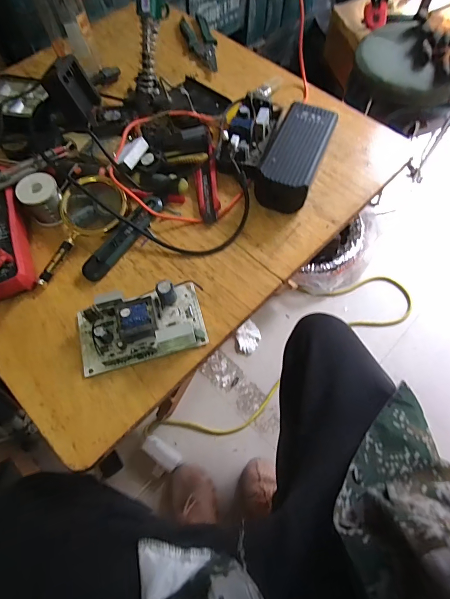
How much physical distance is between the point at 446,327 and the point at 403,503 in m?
0.765

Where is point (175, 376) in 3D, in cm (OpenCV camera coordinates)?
(-5.8, 9.2, 41.3)

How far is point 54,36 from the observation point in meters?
0.558

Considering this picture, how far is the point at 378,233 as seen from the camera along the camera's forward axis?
3.558 ft

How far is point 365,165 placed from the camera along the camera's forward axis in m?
0.534

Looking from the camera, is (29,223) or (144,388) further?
(29,223)

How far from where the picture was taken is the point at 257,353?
96.8cm

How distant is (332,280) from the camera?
3.323 feet

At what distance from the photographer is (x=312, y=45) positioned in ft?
4.090

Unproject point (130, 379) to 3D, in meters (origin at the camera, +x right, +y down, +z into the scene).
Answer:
(-0.111, 0.094, 0.408)

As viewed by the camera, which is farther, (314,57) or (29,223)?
(314,57)

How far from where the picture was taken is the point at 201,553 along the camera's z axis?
1.280ft

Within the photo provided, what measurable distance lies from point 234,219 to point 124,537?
44.4 cm

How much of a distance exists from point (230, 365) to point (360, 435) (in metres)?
0.535

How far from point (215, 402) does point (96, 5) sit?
0.919 meters

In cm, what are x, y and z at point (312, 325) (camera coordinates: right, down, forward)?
(15.2, 4.5, 61.0)

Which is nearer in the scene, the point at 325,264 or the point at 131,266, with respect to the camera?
the point at 131,266

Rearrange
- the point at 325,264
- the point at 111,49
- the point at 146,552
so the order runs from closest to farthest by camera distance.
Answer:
1. the point at 146,552
2. the point at 111,49
3. the point at 325,264

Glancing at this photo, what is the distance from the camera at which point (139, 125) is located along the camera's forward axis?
1.698 feet

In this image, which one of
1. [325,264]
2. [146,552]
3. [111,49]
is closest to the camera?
[146,552]

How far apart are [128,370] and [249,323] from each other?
0.613 metres

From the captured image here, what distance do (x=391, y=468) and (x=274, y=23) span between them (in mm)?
1259

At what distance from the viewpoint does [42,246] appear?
48.6 centimetres
